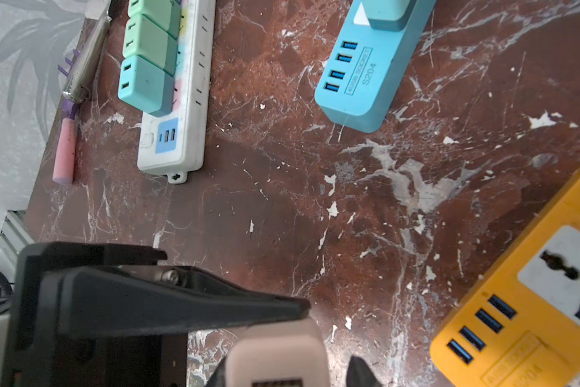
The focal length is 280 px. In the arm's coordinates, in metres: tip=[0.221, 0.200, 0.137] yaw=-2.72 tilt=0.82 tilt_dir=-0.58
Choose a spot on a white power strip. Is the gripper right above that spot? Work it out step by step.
White power strip: at (168, 158)
Where the gripper would land: (381, 316)
Gap right in the picture ≈ -0.205 m
Gap up in the picture ≈ 0.138 m
Picture right, in the arm's axes = (cos(yaw), sin(yaw)) = (cos(-2.72), sin(-2.72)) = (-0.912, -0.409)
Picture up, in the arm's axes = (-sin(yaw), cos(yaw)) = (0.409, -0.912)
Move = gap right * picture right + gap up * picture up = -0.205 * (-0.912, -0.409) + 0.138 * (0.409, -0.912) = (0.243, -0.042) m
Goal = tip + move = (0.221, 0.200) + (0.243, -0.042) = (0.464, 0.158) m
Length of the move = sqrt(0.243^2 + (-0.042)^2) = 0.247 m
Lined up (within 0.02 m)? 0.247 >= 0.02, so no
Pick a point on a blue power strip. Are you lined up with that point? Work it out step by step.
Blue power strip: at (356, 90)
Where the gripper would land: (381, 316)
Gap right in the picture ≈ -0.001 m
Gap up in the picture ≈ 0.149 m
Picture right, in the arm's axes = (cos(yaw), sin(yaw)) = (cos(-2.72), sin(-2.72)) = (-0.912, -0.409)
Picture up, in the arm's axes = (-sin(yaw), cos(yaw)) = (0.409, -0.912)
Move = gap right * picture right + gap up * picture up = -0.001 * (-0.912, -0.409) + 0.149 * (0.409, -0.912) = (0.062, -0.135) m
Goal = tip + move = (0.221, 0.200) + (0.062, -0.135) = (0.283, 0.065) m
Length of the move = sqrt(0.062^2 + (-0.135)^2) = 0.149 m
Lined up (within 0.02 m)? 0.149 >= 0.02, so no
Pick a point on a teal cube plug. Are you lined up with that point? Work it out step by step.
Teal cube plug: at (145, 84)
Where the gripper would land: (381, 316)
Gap right in the picture ≈ -0.202 m
Gap up in the picture ≈ 0.198 m
Picture right, in the arm's axes = (cos(yaw), sin(yaw)) = (cos(-2.72), sin(-2.72)) = (-0.912, -0.409)
Picture up, in the arm's axes = (-sin(yaw), cos(yaw)) = (0.409, -0.912)
Move = gap right * picture right + gap up * picture up = -0.202 * (-0.912, -0.409) + 0.198 * (0.409, -0.912) = (0.265, -0.098) m
Goal = tip + move = (0.221, 0.200) + (0.265, -0.098) = (0.486, 0.102) m
Length of the move = sqrt(0.265^2 + (-0.098)^2) = 0.283 m
Lined up (within 0.02 m)? 0.283 >= 0.02, so no
